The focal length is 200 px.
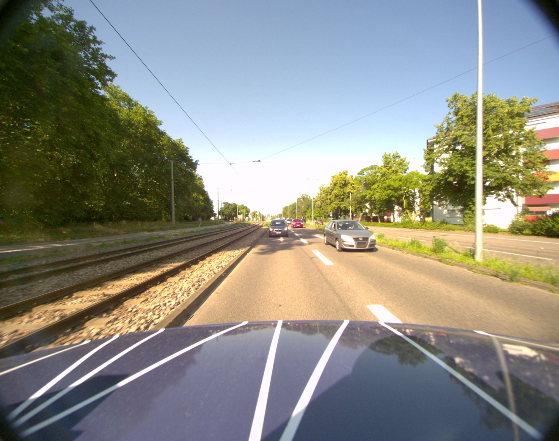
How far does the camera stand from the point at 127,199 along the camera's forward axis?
29.0 metres

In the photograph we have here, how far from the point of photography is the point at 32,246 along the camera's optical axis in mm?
10302

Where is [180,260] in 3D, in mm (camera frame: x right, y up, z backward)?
(-3970, -1517, -7791)

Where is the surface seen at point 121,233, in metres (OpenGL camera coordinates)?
(-13.96, -0.92, -17.23)

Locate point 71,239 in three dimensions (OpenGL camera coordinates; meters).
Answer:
(-13.73, -1.09, -12.89)

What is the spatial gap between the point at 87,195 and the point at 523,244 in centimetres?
3254

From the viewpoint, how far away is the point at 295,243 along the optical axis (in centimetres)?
1266

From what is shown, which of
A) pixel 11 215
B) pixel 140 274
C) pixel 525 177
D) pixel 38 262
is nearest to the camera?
pixel 140 274

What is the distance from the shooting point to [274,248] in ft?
36.7

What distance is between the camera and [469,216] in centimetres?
1950

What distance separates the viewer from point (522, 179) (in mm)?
16415

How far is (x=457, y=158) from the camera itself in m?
17.5

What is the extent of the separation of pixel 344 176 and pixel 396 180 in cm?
3356

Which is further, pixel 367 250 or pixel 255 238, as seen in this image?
pixel 255 238

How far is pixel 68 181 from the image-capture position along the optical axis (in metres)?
17.1

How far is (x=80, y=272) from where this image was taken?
228 inches

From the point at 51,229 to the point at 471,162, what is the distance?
39047 millimetres

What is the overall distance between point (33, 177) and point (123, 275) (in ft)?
36.9

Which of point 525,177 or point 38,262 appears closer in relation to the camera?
point 38,262

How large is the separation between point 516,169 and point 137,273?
86.5 ft

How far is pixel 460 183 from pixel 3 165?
33289 mm

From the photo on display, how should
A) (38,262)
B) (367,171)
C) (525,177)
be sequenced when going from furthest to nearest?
(367,171) → (525,177) → (38,262)
